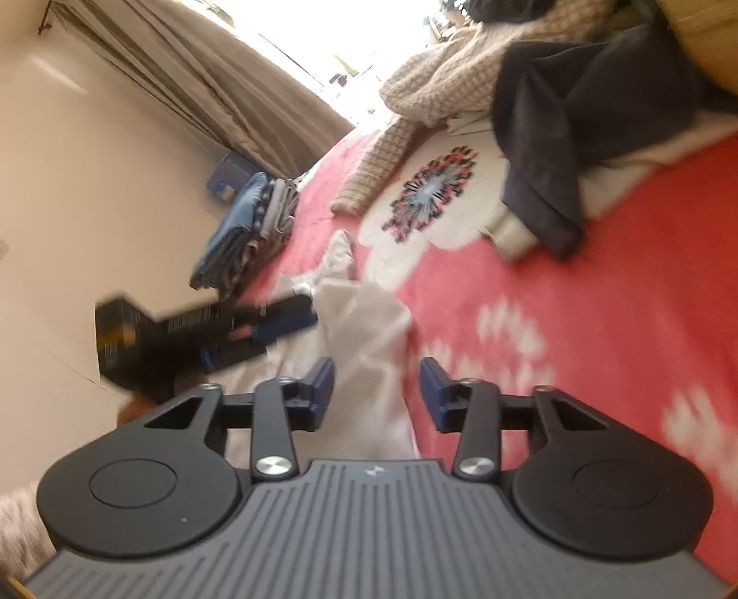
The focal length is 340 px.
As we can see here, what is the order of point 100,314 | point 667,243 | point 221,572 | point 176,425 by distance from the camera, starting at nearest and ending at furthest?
point 221,572 < point 176,425 < point 667,243 < point 100,314

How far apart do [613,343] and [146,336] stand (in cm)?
30.6

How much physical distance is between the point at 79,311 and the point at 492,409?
143.9cm

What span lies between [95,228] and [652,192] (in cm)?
162.3

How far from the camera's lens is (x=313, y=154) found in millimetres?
1679

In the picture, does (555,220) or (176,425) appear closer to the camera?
(176,425)

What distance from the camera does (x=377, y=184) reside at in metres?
0.460

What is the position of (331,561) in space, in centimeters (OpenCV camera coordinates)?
(-0.6, 3.7, 3.9)

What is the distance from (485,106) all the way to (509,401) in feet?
1.078

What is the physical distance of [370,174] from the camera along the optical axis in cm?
46.2

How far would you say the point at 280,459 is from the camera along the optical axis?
2.44 inches

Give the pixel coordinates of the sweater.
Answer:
[438,79]

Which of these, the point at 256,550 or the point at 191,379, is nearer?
the point at 256,550

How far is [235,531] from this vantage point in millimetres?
42

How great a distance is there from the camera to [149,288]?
119.8cm

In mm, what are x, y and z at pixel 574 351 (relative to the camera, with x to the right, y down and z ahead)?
(109, 27, 165)

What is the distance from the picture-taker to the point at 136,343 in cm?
22.1

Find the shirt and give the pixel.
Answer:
(360, 332)

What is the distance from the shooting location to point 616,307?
156mm
